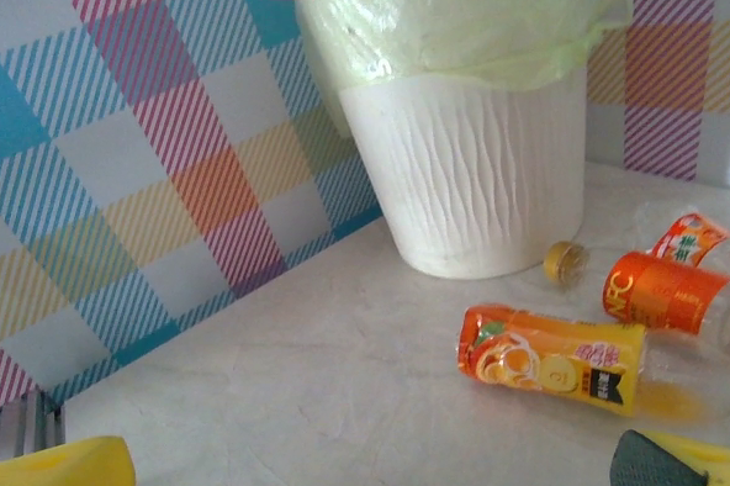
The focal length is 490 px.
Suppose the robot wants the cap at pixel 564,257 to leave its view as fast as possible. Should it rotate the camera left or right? left
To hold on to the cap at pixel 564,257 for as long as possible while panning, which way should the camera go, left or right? right
